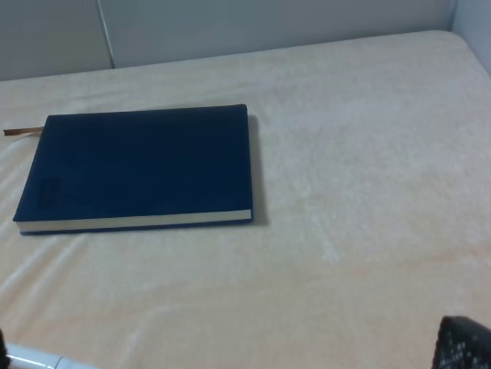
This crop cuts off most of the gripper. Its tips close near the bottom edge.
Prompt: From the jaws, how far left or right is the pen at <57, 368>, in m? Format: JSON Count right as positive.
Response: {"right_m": -0.095}

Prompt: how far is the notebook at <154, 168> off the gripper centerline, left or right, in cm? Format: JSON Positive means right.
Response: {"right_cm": -3.3}

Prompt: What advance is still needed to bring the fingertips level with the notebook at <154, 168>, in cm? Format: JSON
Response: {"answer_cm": 40.1}

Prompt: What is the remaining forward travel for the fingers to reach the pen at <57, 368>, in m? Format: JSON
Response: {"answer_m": 0.223}

